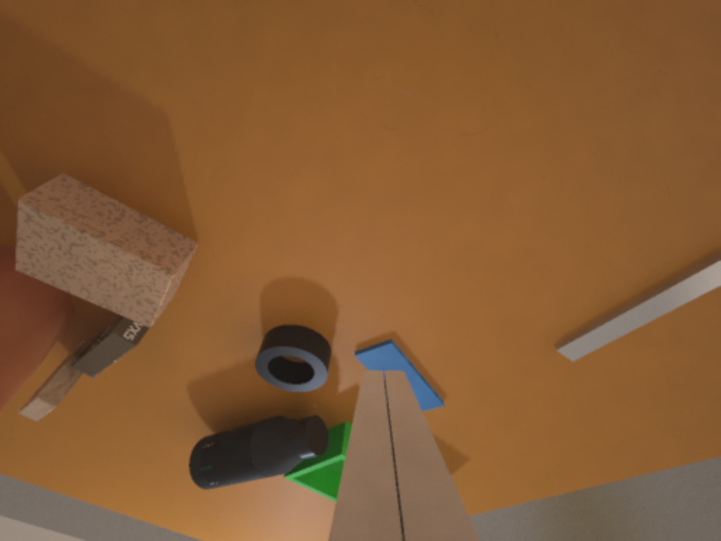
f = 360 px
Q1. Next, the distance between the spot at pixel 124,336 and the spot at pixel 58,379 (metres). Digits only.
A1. 0.069

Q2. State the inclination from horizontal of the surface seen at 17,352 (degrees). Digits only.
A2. 86

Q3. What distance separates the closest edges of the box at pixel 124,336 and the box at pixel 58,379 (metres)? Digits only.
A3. 0.005

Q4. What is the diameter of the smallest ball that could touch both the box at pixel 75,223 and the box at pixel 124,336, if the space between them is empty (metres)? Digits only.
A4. 0.024

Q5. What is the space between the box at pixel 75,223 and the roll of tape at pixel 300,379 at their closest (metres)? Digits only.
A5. 0.064

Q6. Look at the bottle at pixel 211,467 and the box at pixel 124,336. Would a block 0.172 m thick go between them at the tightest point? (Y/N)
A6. N

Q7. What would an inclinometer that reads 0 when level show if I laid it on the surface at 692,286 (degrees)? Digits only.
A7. 1

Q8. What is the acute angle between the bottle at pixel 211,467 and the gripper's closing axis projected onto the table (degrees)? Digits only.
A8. 33

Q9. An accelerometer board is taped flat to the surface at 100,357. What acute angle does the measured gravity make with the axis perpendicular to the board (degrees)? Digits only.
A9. 0

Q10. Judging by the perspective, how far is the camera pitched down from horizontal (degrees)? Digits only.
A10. 51

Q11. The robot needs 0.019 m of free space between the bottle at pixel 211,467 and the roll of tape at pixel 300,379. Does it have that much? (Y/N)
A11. Y

